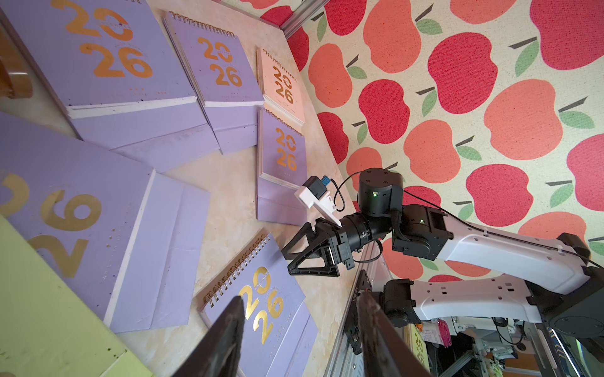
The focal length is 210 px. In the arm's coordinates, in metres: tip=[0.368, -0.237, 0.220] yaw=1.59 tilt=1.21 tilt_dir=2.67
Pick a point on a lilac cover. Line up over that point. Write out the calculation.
Lilac cover: at (105, 89)
Spot straight below the gripper: (138, 306)
Offset right in the picture ~ -0.095 m
Offset up in the picture ~ 0.191 m
Picture right, in the arm's axes = (cos(yaw), sin(yaw)) = (cos(1.59), sin(1.59)) = (-0.019, 1.000)
Picture up, in the arm's axes = (-sin(yaw), cos(yaw)) = (-1.000, -0.019)
Move = offset right * picture right + offset up * picture up = -0.095 * (-0.019, 1.000) + 0.191 * (-1.000, -0.019) = (-0.189, -0.099) m
New position = tip + move = (0.368, -0.237) + (-0.189, -0.099) = (0.179, -0.336) m
Length of the move = sqrt((-0.189)**2 + (-0.099)**2) = 0.213 m
Lined up to begin with (within 0.02 m)? 0.213 >= 0.02, so no
